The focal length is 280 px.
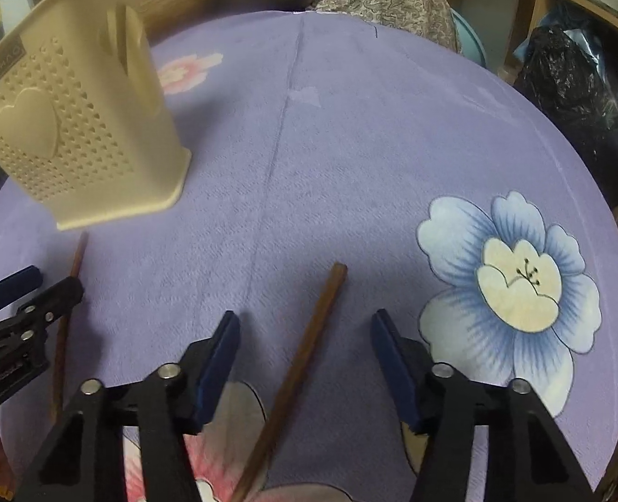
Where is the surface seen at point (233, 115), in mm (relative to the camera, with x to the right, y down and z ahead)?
(-65, -118, 220)

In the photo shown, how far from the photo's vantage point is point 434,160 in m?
0.176

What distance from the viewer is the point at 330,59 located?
0.265 meters

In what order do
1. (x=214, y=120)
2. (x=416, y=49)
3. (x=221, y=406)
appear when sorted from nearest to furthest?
(x=221, y=406), (x=214, y=120), (x=416, y=49)

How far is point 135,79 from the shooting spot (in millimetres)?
111

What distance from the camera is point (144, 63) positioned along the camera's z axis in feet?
0.383

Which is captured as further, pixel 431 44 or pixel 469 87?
pixel 431 44

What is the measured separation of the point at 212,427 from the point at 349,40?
1.372 ft

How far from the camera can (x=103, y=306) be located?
13.7 centimetres

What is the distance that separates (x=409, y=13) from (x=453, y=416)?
0.780 meters

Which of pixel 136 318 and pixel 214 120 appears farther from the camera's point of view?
pixel 214 120

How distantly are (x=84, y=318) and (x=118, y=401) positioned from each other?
10.9 centimetres

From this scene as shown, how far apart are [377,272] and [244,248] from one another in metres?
0.071

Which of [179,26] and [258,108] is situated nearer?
[258,108]

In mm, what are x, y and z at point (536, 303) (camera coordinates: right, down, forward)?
(128, 31, 120)

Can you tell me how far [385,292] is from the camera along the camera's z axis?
0.438ft

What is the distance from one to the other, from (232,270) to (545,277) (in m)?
0.183

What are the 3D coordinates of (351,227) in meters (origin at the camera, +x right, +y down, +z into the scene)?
(0.023, -0.013, 0.153)

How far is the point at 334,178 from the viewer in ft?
0.566

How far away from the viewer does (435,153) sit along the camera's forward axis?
0.179 metres

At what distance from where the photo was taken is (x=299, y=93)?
0.751 ft

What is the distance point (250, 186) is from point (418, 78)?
212 millimetres

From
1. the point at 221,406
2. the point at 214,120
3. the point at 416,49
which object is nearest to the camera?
the point at 221,406
